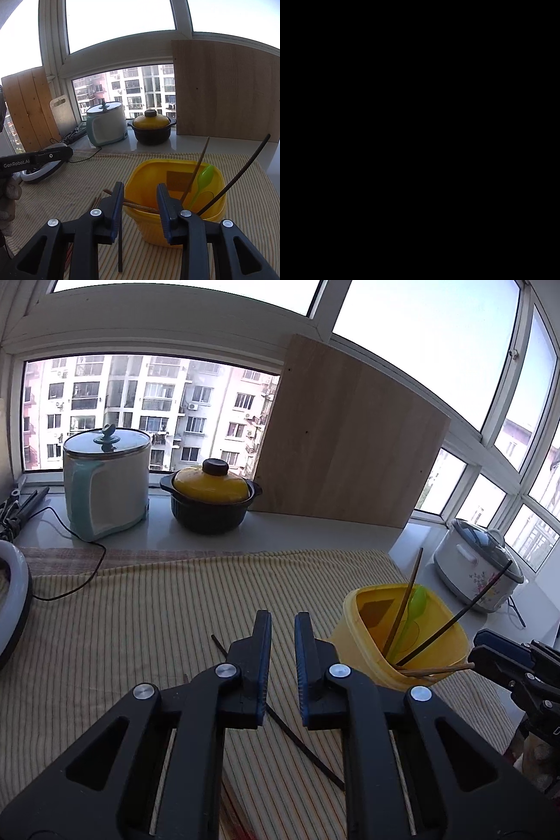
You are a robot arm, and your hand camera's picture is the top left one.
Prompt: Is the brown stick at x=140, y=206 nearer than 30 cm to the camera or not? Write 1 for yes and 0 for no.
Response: 1

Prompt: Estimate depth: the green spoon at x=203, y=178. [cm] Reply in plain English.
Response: The distance between the lens and the green spoon at x=203, y=178 is 20.8 cm.

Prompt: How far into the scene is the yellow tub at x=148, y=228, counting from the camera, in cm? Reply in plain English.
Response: The yellow tub at x=148, y=228 appears at a camera distance of 17.8 cm.

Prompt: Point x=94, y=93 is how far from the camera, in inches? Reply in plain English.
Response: The range from the camera to point x=94, y=93 is 30.7 in.

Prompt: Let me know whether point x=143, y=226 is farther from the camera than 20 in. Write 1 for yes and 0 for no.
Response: 0

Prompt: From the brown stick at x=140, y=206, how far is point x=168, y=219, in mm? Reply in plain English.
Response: The segment joining the brown stick at x=140, y=206 and point x=168, y=219 has a length of 104 mm.

